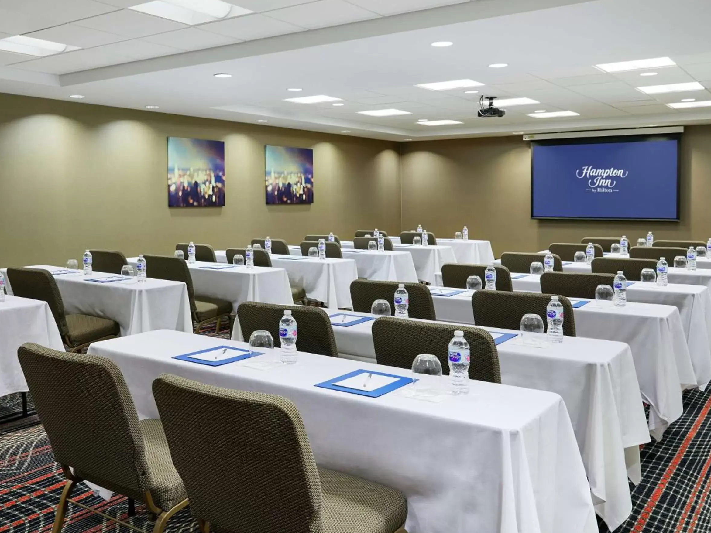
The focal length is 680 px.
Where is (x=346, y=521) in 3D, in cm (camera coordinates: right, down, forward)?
(-3, 79, 210)

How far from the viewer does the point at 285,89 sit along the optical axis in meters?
9.10

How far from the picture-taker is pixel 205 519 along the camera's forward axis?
2134mm

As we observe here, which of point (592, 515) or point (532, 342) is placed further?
point (532, 342)

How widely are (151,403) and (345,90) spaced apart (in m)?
6.90

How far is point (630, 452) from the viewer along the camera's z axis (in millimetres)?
3483

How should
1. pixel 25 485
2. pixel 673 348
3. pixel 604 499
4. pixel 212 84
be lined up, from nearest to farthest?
pixel 604 499
pixel 25 485
pixel 673 348
pixel 212 84

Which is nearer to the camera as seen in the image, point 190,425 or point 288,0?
point 190,425

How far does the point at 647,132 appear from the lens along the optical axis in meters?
13.6

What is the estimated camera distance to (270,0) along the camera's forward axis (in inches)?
207

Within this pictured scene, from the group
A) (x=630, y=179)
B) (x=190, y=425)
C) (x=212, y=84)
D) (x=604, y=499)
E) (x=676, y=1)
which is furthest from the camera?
(x=630, y=179)

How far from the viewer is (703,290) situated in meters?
5.30

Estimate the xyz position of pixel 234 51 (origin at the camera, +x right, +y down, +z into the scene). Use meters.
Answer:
(-1.24, -2.19, 6.88)

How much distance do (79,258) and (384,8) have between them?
20.4ft

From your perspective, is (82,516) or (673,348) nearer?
(82,516)

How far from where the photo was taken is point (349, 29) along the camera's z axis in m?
6.16

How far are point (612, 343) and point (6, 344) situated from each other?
12.3ft

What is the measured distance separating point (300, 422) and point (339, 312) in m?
2.51

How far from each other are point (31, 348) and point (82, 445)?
1.31 ft

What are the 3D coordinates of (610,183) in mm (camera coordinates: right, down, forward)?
(5221, -1694, 14276)

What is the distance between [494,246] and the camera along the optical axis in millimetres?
16023

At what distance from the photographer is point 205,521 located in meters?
2.14

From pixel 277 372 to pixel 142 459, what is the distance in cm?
67
